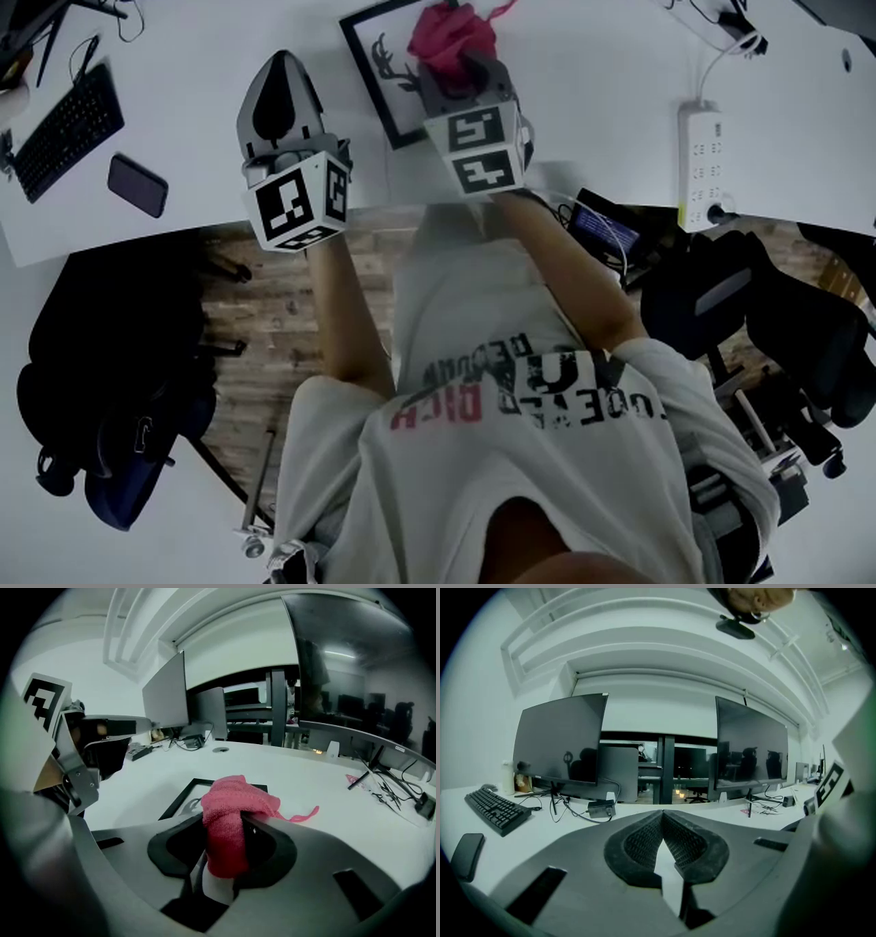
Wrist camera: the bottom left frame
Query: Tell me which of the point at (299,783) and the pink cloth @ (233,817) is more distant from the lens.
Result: That would be the point at (299,783).
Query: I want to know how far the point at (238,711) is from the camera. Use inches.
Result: 28.9 inches or so.
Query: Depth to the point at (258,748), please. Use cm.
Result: About 37.7 centimetres.
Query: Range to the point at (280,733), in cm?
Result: Close to 58.8 centimetres.
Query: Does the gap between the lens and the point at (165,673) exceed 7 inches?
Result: yes
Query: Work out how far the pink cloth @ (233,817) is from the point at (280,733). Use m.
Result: My estimate is 0.656 metres.
